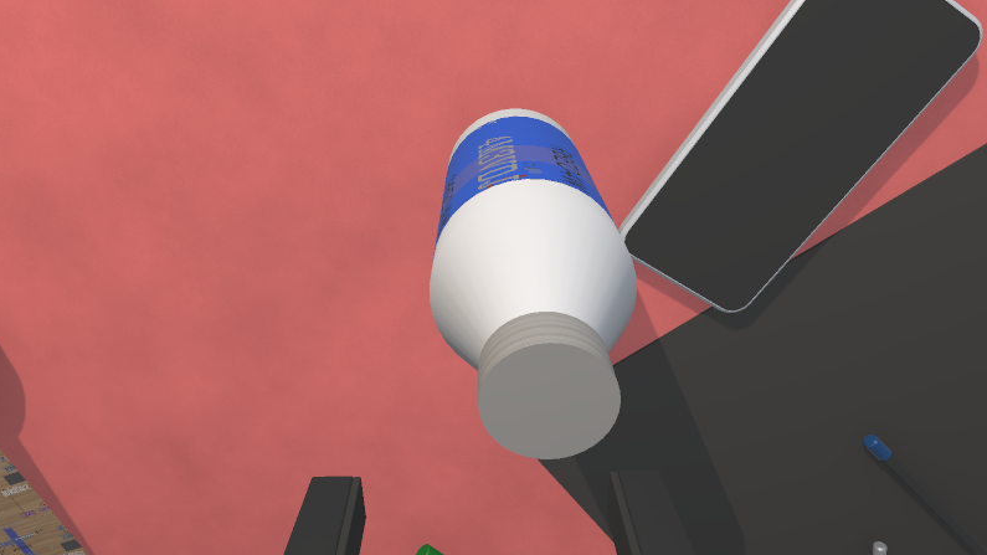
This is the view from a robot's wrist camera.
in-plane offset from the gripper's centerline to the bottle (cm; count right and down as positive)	[1.2, -2.2]
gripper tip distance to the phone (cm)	21.5
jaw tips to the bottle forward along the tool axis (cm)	4.4
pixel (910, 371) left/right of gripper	right
